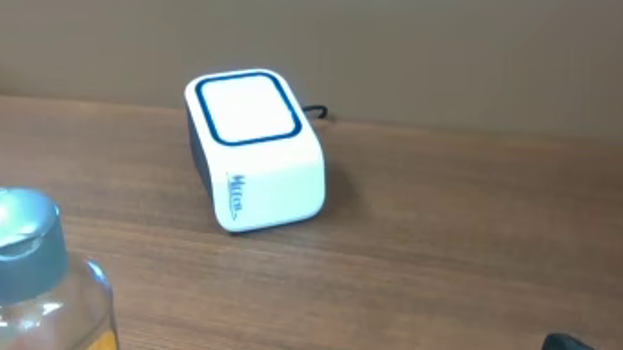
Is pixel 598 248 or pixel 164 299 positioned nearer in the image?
pixel 164 299

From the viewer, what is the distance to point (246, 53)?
2.056 feet

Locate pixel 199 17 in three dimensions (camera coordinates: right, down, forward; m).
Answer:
(-0.120, -0.168, 0.614)

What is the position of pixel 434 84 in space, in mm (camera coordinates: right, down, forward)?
(123, -92, 611)

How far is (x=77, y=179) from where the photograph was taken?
520mm

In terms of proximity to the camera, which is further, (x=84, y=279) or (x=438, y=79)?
(x=438, y=79)

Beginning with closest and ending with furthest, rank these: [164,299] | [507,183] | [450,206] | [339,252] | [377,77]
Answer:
[164,299] < [339,252] < [450,206] < [507,183] < [377,77]

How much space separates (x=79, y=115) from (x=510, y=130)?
1.527 feet

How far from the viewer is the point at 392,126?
0.630 metres

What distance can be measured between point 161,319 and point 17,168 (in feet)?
0.876

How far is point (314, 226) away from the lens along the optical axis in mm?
466

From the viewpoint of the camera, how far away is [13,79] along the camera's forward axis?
27.22 inches

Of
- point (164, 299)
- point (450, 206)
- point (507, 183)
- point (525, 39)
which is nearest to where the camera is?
point (164, 299)

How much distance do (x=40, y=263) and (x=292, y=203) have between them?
292mm

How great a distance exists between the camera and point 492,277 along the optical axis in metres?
0.417

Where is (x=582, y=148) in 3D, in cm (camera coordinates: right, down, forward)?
(25.7, -2.6, 59.4)

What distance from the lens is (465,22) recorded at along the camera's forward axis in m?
0.576

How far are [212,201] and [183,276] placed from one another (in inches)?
3.10

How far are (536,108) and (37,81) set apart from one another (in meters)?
0.563

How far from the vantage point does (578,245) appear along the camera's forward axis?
1.492ft

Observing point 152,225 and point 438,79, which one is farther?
point 438,79

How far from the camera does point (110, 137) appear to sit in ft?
1.964

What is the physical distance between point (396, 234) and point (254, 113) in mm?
144
